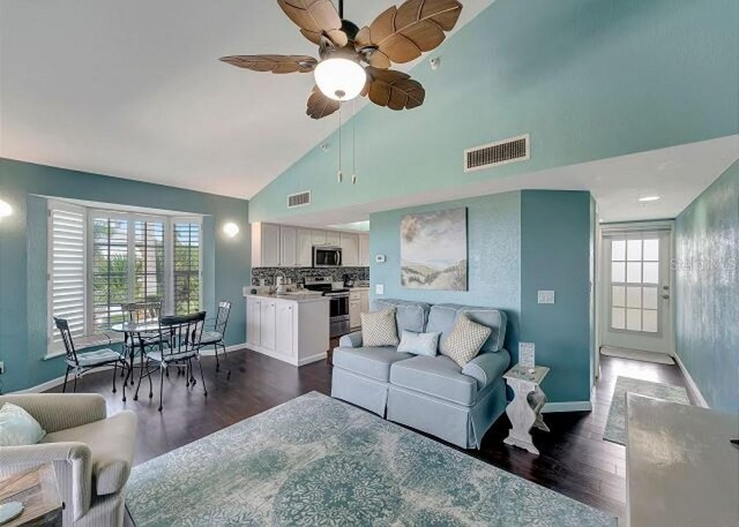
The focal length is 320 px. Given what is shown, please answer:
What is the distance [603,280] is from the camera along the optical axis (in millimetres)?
5172

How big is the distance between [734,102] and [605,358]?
401 cm

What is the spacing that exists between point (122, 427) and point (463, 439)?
90.1 inches

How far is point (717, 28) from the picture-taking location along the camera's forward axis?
180 centimetres

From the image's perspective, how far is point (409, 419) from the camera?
2779 mm

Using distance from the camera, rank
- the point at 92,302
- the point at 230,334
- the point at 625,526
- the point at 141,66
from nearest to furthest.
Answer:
the point at 625,526 → the point at 141,66 → the point at 92,302 → the point at 230,334

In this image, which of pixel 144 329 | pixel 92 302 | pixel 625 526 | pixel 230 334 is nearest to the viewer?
pixel 625 526

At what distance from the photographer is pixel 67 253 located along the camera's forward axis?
12.7ft

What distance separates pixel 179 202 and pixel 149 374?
7.81ft

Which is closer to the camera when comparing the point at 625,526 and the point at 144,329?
the point at 625,526

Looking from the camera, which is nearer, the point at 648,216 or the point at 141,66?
the point at 141,66

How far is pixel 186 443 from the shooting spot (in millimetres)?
2523

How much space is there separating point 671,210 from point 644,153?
269cm

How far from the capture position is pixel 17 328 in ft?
11.0

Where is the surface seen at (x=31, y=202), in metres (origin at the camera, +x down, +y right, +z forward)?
(-0.66, -3.65, 3.48)

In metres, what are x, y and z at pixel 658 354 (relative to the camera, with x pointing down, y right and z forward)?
(1.36, 4.31, 4.80)

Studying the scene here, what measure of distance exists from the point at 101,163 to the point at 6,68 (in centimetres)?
148

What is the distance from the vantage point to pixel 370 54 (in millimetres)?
1658

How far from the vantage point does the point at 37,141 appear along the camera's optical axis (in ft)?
10.1

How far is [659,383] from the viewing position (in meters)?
3.76

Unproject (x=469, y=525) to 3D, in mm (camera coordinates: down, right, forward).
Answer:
(1401, 534, 1722)

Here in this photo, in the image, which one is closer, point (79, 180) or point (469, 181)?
point (469, 181)

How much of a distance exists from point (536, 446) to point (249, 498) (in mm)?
2083
